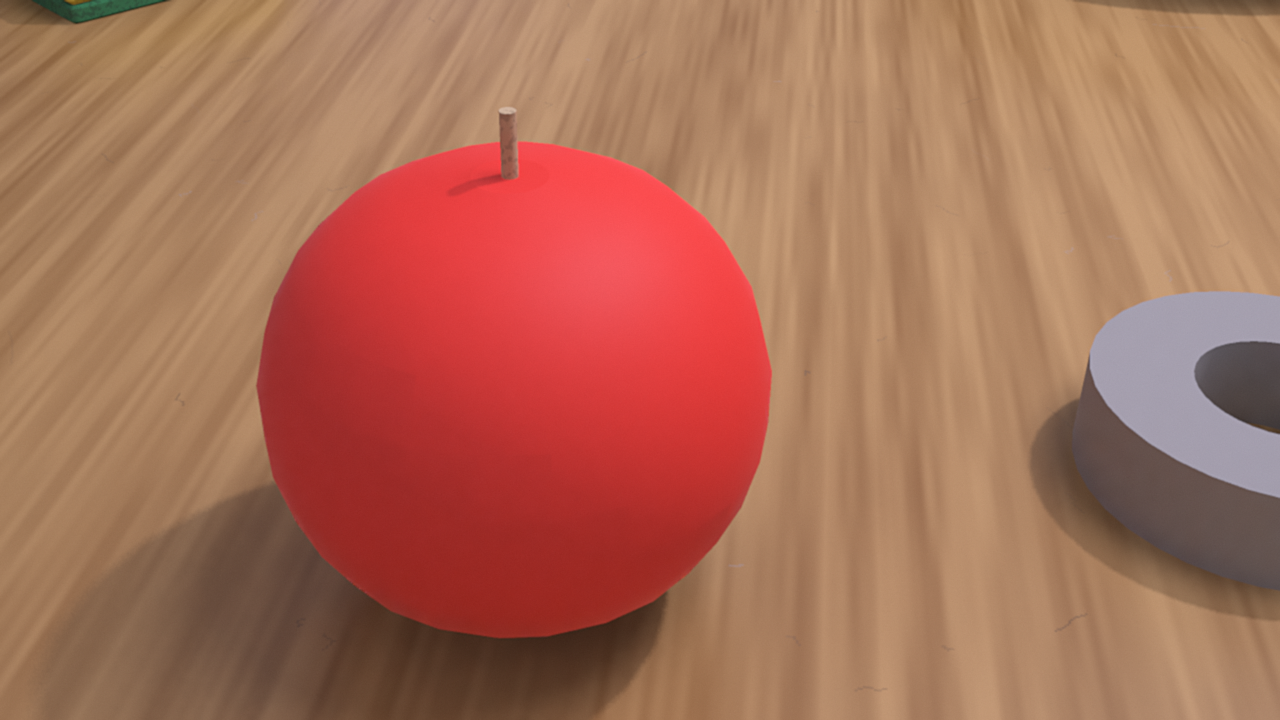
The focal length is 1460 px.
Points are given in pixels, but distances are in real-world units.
From the spot at (805, 561) to the spot at (687, 293) it is 2.7 inches.
The Euclidean distance from the spot at (407, 599) to the spot at (940, 153) measures 9.2 inches.
The segment joining the spot at (669, 505) and the spot at (482, 323) has a length of 1.5 inches.
